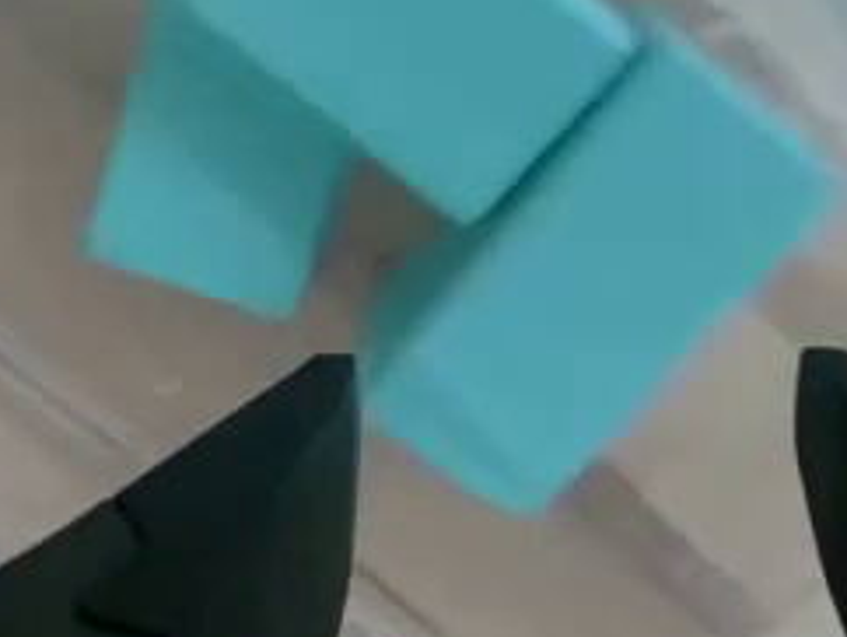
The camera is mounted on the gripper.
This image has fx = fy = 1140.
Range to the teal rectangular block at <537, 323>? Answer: 14.2 centimetres
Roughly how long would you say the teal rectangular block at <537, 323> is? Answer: 6.2 centimetres
